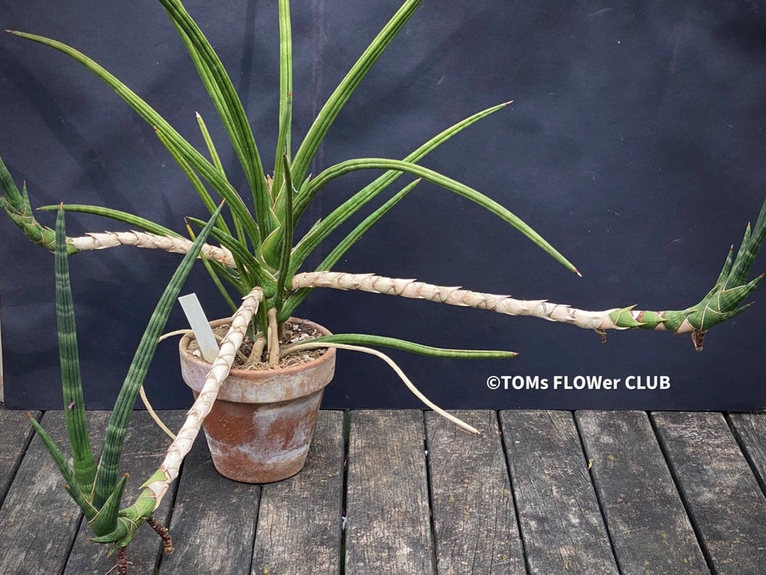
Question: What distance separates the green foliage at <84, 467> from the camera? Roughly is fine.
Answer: The distance between the lens and the green foliage at <84, 467> is 1.0 metres.

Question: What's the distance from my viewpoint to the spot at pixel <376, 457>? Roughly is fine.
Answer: The spot at pixel <376, 457> has a depth from the camera of 1.4 metres.

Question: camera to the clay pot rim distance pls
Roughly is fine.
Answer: Looking through the camera, the clay pot rim is about 1.2 metres away.

